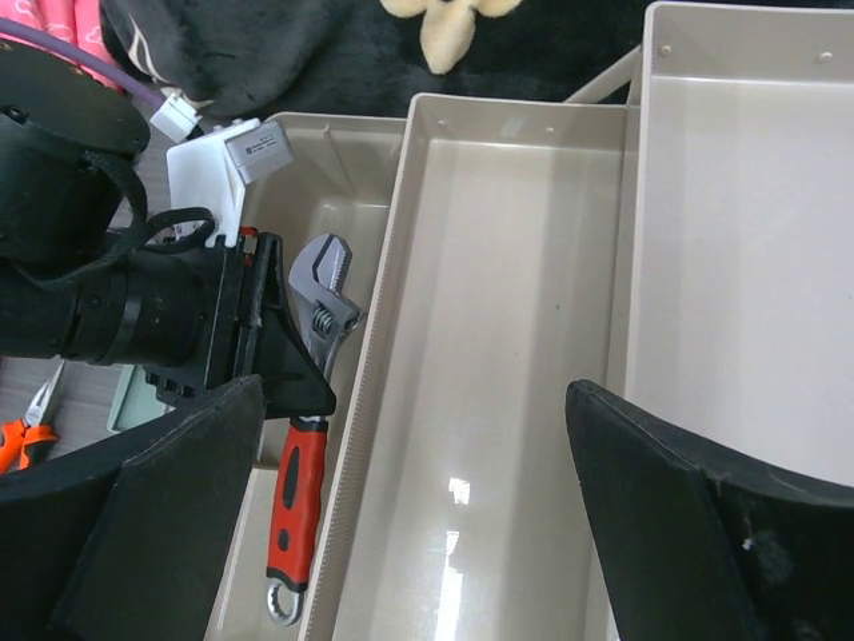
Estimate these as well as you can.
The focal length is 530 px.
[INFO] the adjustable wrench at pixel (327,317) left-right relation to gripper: left
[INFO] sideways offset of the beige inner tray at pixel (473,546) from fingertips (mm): 30 right
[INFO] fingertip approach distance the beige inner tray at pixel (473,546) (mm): 6
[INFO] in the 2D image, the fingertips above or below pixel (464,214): below
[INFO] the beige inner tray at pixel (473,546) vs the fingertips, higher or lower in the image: lower
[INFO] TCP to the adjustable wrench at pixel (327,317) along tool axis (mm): 143
